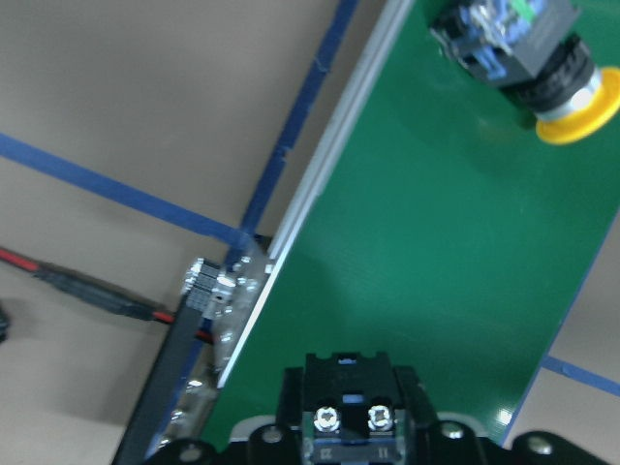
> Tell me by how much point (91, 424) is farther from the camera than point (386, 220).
0.051 metres
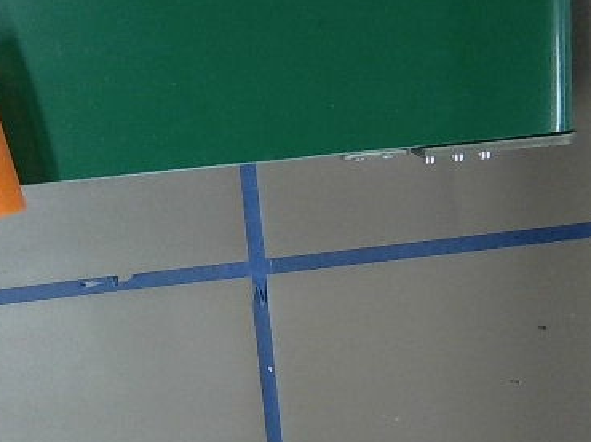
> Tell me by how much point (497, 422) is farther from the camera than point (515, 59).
0.117 metres
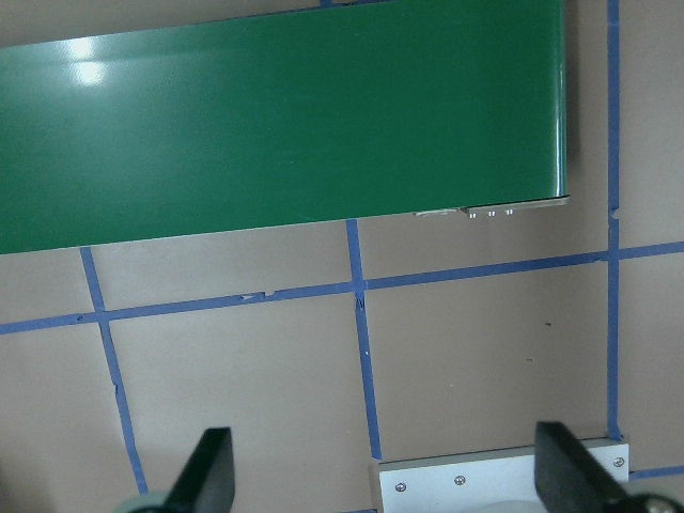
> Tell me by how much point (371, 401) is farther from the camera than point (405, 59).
0.136 metres
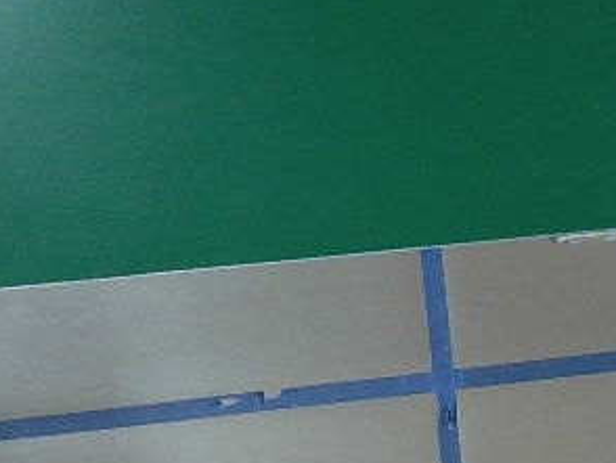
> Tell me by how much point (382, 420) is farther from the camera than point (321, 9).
0.086 metres
